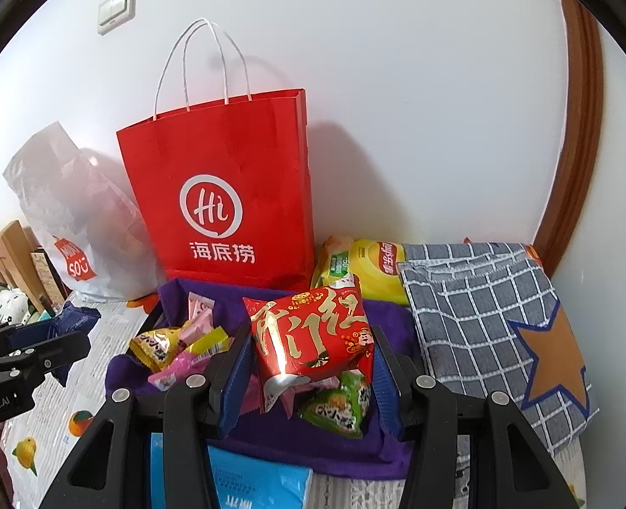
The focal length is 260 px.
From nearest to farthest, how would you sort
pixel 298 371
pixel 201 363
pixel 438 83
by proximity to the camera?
pixel 298 371, pixel 201 363, pixel 438 83

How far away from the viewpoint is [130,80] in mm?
279

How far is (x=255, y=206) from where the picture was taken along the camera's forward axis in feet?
0.911

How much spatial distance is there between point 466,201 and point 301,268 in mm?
298

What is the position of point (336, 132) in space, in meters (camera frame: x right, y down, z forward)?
(0.034, -0.173, 0.342)

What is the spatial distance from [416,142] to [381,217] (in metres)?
0.134

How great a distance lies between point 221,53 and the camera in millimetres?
272

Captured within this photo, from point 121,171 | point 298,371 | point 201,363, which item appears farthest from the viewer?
point 121,171

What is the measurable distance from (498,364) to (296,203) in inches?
12.15

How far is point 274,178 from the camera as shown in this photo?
254mm

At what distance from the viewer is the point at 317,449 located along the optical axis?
206 mm

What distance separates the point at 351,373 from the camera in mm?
221

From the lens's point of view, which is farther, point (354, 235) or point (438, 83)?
point (354, 235)

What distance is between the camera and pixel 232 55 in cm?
27.6

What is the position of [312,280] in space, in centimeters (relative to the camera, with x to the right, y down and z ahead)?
(-0.1, 3.5, 35.9)

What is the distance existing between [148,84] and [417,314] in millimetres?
508

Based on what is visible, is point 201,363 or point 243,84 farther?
point 243,84

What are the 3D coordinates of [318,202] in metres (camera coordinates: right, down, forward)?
(0.009, -0.081, 0.405)

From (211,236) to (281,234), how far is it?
0.094 m

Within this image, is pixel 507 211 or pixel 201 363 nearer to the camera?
pixel 201 363

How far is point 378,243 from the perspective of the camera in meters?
0.396

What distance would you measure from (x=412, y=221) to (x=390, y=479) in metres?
0.371

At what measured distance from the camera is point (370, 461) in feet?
0.572
